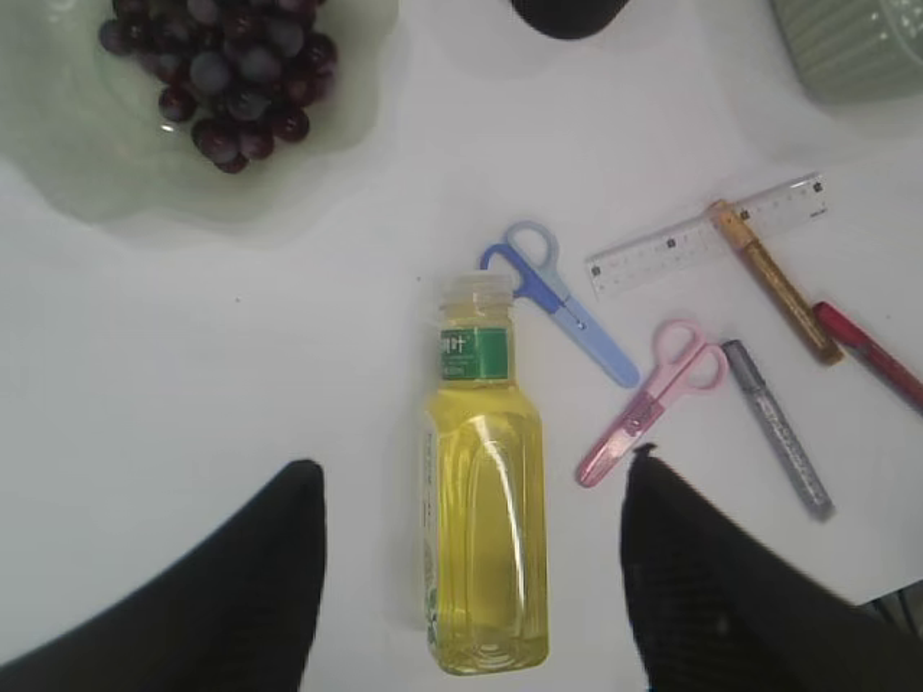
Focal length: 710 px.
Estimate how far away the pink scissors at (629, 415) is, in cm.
45.0
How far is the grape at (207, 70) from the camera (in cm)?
31.9
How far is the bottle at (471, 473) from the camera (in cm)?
37.3
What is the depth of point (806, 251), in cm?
46.7
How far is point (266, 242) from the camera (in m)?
0.404
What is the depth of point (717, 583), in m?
0.081
